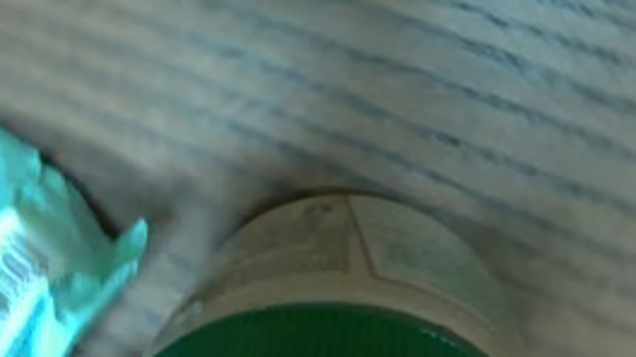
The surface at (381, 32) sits 15.4 centimetres from the camera.
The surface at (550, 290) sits 16.3 centimetres from the camera.
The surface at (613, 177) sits 15.7 centimetres from the camera.
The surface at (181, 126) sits 16.0 centimetres from the camera.
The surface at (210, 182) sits 16.2 centimetres from the camera.
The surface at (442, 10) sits 15.2 centimetres from the camera.
